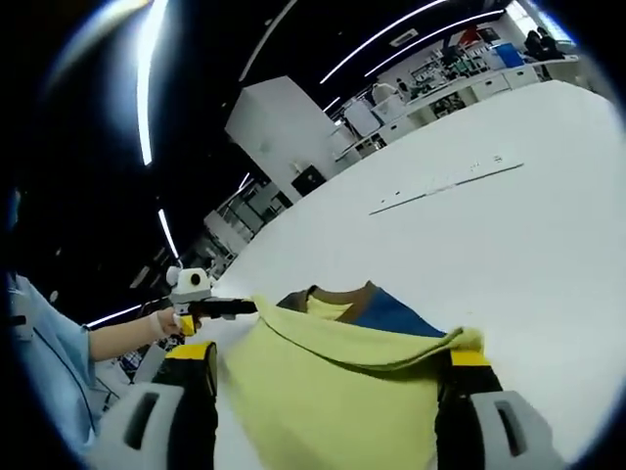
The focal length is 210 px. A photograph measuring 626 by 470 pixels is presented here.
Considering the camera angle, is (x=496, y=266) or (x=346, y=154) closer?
(x=496, y=266)

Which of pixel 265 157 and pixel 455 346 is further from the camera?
pixel 265 157

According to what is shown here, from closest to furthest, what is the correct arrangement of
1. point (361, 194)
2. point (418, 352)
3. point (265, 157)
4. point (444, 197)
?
point (418, 352), point (444, 197), point (361, 194), point (265, 157)

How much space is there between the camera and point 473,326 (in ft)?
0.36

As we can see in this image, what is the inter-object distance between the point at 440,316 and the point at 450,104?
4.87 m

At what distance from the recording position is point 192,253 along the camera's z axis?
5.02 m

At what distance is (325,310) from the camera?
0.809 ft

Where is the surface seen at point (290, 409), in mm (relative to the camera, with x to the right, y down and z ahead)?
(-33, 148, 150)

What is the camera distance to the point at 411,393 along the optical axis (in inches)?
3.94

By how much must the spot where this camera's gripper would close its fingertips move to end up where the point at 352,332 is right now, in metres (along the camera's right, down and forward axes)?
(0.013, 0.016, 0.044)

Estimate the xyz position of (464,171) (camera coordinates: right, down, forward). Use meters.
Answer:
(0.218, -0.125, 0.253)

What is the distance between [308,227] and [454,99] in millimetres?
4617

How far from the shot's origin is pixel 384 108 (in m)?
1.72

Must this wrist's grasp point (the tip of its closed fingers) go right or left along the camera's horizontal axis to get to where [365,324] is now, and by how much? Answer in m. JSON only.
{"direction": "right", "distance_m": 0.026}

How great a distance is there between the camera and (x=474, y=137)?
301 millimetres

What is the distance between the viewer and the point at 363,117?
6.313 feet

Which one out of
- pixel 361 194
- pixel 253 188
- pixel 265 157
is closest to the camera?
pixel 361 194

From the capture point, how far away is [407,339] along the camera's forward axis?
126mm

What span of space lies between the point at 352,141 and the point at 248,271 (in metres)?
2.20

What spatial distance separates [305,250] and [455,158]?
390 millimetres

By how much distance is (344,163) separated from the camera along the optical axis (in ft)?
8.94

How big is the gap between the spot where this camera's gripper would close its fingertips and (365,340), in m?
0.04

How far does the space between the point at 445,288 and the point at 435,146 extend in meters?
0.43

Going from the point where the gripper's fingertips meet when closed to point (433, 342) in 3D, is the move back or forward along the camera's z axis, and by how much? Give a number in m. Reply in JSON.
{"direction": "back", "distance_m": 0.022}

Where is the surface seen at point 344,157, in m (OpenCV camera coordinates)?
(0.266, -1.275, 2.577)

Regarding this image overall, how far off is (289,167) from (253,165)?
0.87 meters

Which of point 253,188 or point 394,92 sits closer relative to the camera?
point 394,92
